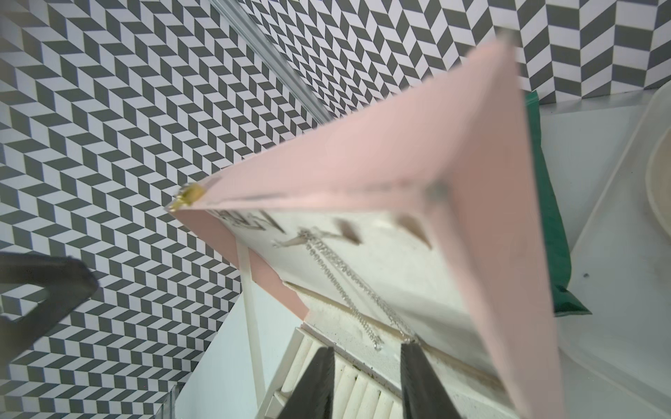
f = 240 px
Q1. Depth reading at the spot at <325, 357> (inches)?
A1. 3.4

Q2. Estimate the distance between the camera and the spot at <161, 161>. (Unit: inches)
A2. 18.2

Q3. Given the spot at <127, 161> and the spot at <601, 50>, return the one closer to the camera.
A3. spot at <601, 50>

Q4. What's the camera-distance offset of the spot at <143, 300> beyond the spot at <584, 362> (inches)?
A4. 12.3

